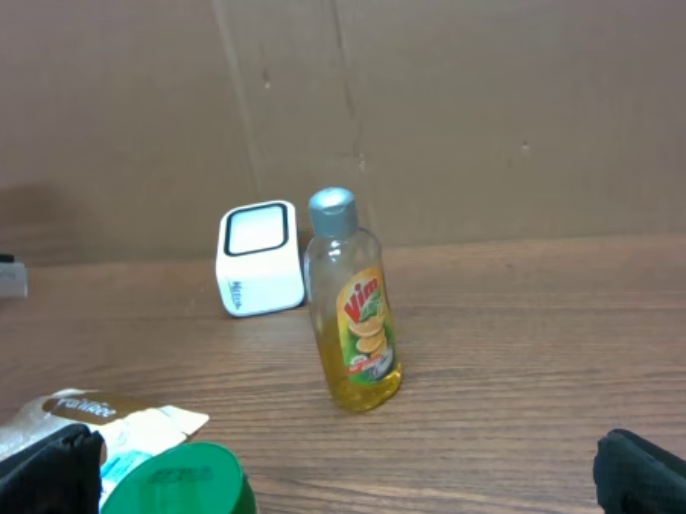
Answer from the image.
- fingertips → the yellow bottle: 10 in
